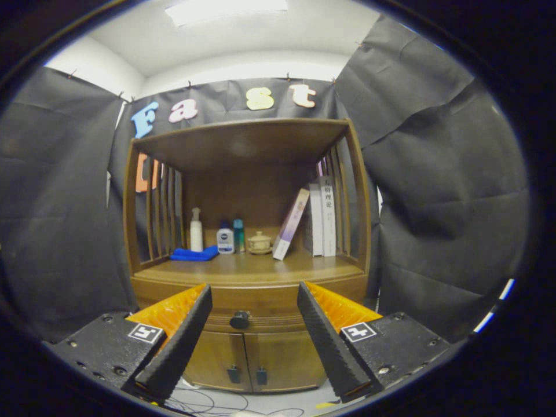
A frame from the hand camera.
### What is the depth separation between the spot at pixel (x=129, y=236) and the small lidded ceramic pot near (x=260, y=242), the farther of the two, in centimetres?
About 27.6 centimeters further away.

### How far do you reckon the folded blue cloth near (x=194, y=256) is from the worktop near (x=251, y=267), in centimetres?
Looks like 20.2 centimeters.

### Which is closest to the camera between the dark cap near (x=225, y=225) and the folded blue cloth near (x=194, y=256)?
Going with the folded blue cloth.

